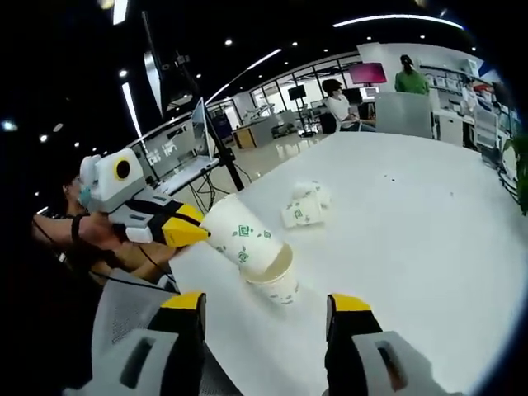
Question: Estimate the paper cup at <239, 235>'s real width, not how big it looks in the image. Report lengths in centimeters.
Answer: ~5.4 centimeters

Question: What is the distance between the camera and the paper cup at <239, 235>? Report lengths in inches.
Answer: ~7.0 inches

